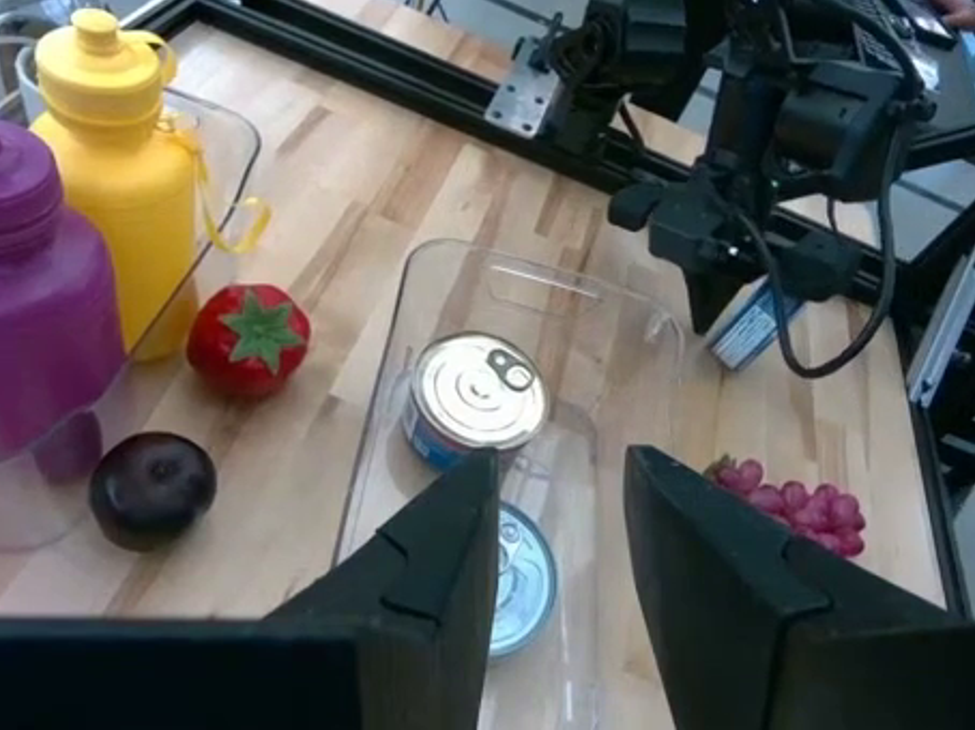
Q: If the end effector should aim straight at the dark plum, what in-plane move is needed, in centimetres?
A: left 17.4 centimetres, then down 11.7 centimetres
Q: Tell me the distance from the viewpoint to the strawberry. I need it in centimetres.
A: 38.2 centimetres
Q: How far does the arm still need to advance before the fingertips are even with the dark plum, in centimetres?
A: 18.5 centimetres
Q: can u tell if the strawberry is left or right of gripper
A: left
